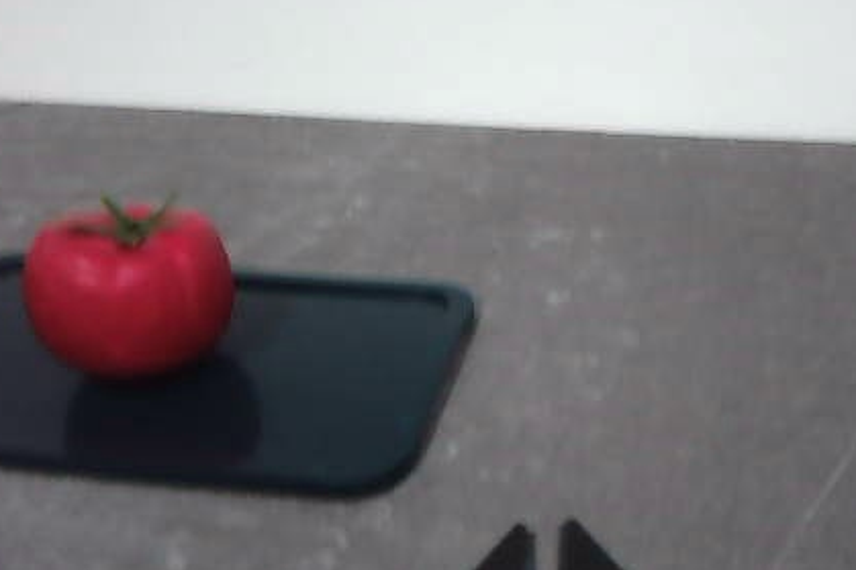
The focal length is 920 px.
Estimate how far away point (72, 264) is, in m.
0.365
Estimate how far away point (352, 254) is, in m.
0.521
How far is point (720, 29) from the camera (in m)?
0.675
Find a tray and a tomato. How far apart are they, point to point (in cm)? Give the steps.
Tray: pixel (344, 378), depth ≈ 40.5 cm
Tomato: pixel (129, 287), depth ≈ 36.6 cm
Gap in the image plane ≈ 8.5 cm
Depth gap = 40.5 − 36.6 = 3.9 cm
Distance = √(gap in the image plane² + depth gap²) = √(8.5² + 3.9²) = 9.4 cm
